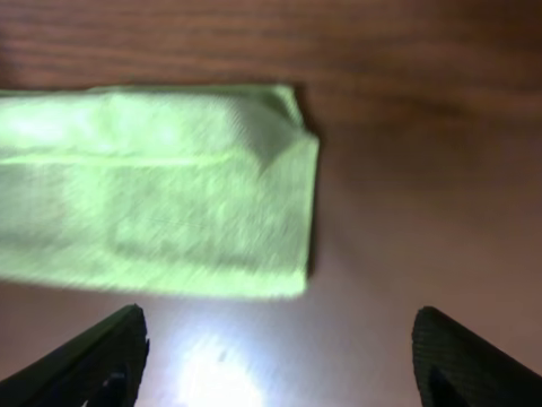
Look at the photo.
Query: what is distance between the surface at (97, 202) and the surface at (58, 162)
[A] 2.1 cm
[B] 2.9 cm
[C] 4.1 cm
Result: C
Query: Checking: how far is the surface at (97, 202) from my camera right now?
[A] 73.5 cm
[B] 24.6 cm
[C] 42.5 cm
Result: B
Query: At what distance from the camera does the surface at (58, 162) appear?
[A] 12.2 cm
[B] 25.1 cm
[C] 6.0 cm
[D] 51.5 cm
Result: B
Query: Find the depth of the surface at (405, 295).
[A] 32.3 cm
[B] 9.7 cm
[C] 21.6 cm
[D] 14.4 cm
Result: C
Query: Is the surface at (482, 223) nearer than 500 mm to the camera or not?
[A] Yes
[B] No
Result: A
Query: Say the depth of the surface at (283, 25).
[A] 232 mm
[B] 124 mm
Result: A
